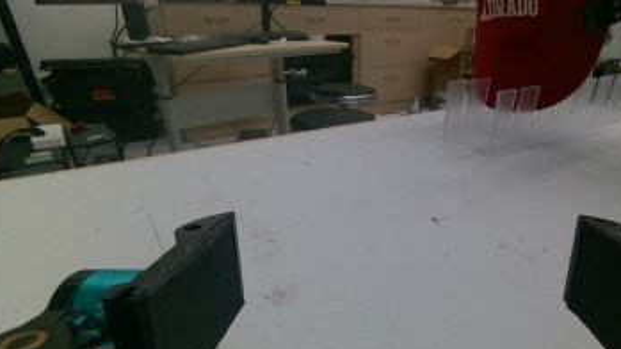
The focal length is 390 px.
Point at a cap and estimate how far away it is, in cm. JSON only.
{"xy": [536, 45], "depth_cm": 37.6}
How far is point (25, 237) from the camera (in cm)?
25.3
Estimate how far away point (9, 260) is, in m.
0.229
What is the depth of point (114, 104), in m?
2.250
